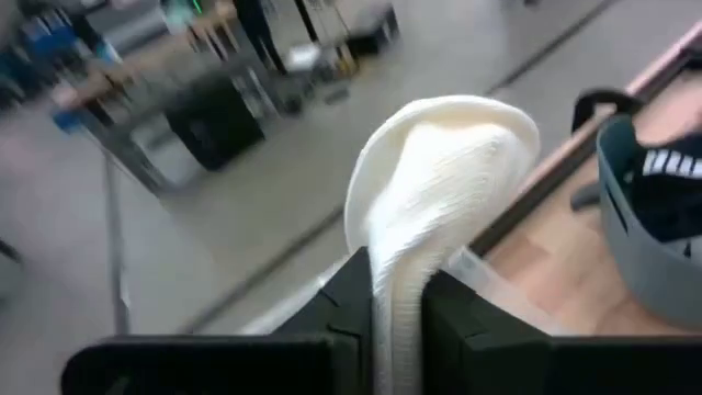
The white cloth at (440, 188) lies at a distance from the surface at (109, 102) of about 275 cm.
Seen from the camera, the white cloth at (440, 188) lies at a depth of 9 cm.
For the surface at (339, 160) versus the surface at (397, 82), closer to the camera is the surface at (339, 160).
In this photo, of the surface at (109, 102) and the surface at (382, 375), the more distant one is the surface at (109, 102).
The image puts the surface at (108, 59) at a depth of 216 cm.
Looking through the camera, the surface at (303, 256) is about 172 cm away.
